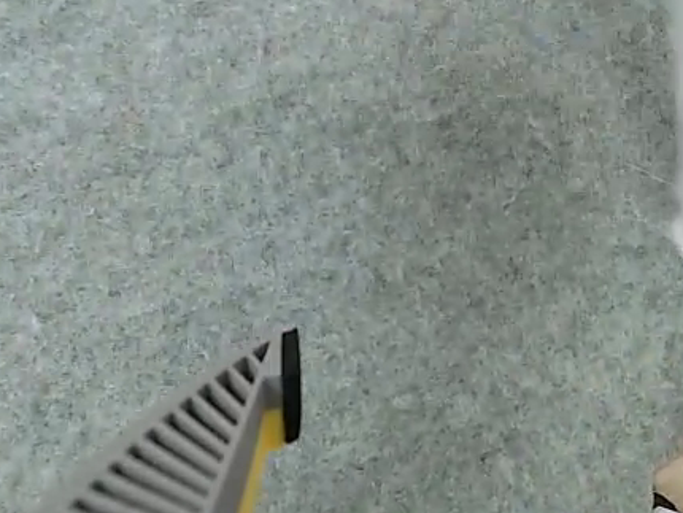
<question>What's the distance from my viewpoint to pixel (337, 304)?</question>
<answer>12.1 inches</answer>
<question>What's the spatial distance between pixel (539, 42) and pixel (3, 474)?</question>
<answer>11.6 inches</answer>
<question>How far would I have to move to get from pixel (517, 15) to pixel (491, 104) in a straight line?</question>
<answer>1.8 inches</answer>
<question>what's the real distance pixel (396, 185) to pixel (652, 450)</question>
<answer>6.2 inches</answer>
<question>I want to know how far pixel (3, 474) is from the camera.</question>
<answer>11.0 inches</answer>
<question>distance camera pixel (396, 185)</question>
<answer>12.5 inches</answer>
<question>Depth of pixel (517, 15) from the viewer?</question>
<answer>13.3 inches</answer>
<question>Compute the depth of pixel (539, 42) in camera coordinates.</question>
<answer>13.3 inches</answer>
